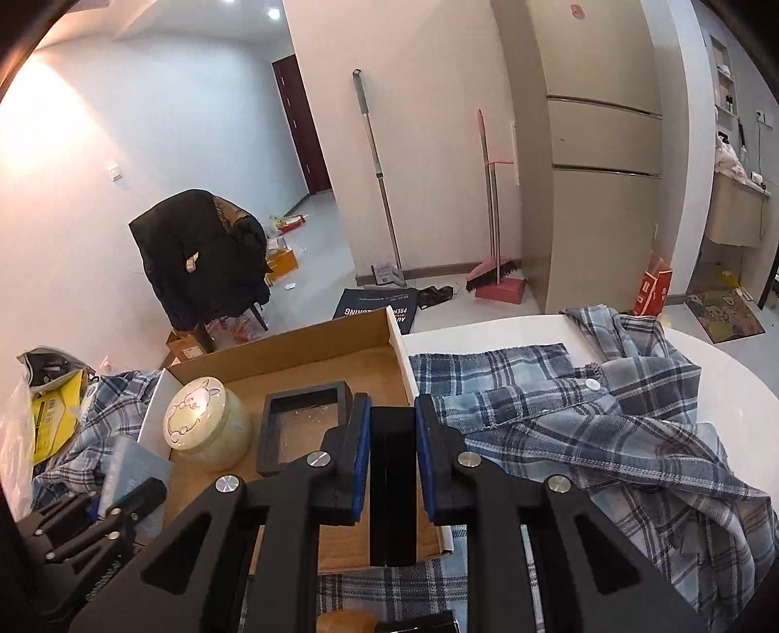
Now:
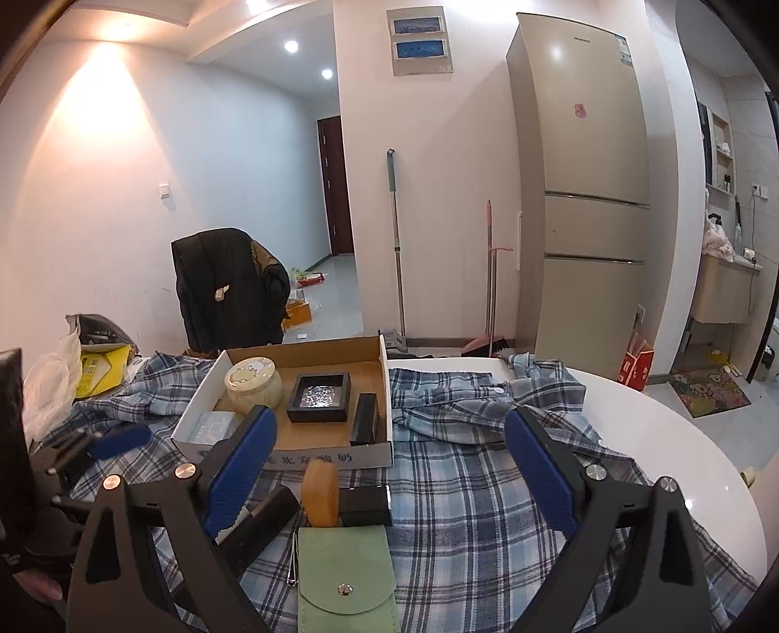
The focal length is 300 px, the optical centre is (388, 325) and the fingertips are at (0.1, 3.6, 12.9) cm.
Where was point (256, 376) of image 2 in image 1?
[200, 420]
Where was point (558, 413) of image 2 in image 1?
[685, 426]
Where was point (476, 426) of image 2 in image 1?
[579, 468]
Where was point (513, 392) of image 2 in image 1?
[609, 382]
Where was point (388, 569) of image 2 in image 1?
out of view
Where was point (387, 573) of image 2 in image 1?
out of view
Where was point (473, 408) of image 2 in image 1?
[566, 429]
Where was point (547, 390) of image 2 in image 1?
[659, 380]
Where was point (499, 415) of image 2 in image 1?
[606, 436]
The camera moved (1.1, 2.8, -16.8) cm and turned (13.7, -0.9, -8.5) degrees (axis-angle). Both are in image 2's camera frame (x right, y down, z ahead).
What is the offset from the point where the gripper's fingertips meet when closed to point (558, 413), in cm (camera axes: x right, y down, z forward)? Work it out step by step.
In image 1: (685, 426)
Lens distortion: too large to triangulate
Depth by eye ≈ 24.8 cm
Right of the camera ≈ 16.5 cm
Down from the camera ≈ 8.6 cm
Offset = (right, down, depth) − fingertips = (16.5, 8.6, 24.8) − (0.1, 3.6, 12.9) = (16.4, 5.0, 11.9) cm
Would closing now pinch that exact spot? no
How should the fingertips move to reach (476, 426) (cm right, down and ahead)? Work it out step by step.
In image 1: (579, 468)
Lens distortion: too large to triangulate
Depth by eye ≈ 28.4 cm
Right of the camera ≈ 9.0 cm
Down from the camera ≈ 10.3 cm
Offset = (right, down, depth) − fingertips = (9.0, 10.3, 28.4) − (0.1, 3.6, 12.9) = (8.9, 6.7, 15.5) cm
Would closing now pinch that exact spot? no
